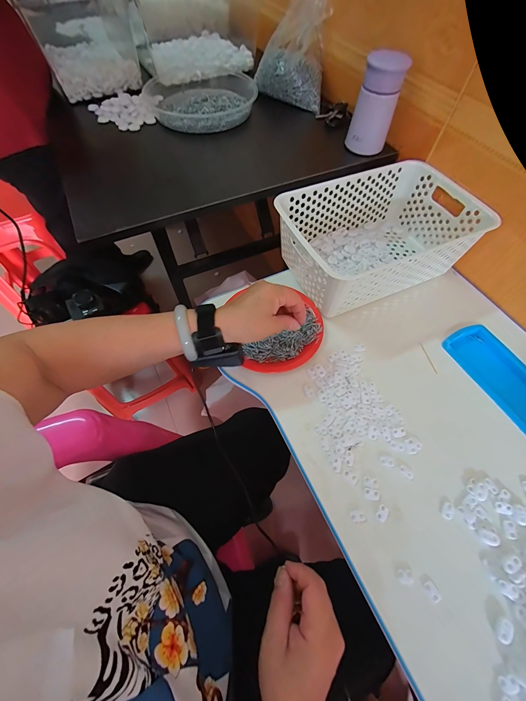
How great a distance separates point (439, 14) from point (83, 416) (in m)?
0.790

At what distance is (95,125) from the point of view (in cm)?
57.9

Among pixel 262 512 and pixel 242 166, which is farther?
pixel 262 512

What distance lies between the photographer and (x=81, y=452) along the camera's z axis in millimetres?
397

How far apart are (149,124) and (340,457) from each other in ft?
2.408

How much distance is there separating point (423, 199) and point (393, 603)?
0.615 metres

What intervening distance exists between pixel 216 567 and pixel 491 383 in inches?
19.24

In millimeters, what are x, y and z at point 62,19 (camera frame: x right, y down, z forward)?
(-610, -1007, 823)

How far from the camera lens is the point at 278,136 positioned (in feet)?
1.928

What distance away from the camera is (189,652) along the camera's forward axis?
0.238 m

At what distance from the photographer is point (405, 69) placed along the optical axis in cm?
41.2

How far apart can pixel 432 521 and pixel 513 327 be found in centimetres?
35.0

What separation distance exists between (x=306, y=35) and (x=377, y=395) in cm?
72.4

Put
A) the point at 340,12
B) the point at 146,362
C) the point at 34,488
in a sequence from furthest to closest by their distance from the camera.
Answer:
the point at 340,12 → the point at 146,362 → the point at 34,488

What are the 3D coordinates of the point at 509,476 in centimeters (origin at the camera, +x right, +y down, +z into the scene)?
(31.3, 16.0, 34.3)

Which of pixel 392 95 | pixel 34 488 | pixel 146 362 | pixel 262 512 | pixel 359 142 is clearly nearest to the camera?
pixel 34 488

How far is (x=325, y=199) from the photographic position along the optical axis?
478 mm

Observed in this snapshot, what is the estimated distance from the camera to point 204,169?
580mm

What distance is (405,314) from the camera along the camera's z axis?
464 mm

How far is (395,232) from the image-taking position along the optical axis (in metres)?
0.561

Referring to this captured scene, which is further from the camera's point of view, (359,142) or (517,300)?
(359,142)

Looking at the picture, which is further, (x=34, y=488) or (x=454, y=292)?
(x=454, y=292)

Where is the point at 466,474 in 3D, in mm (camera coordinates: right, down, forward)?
(260, 157, 344)
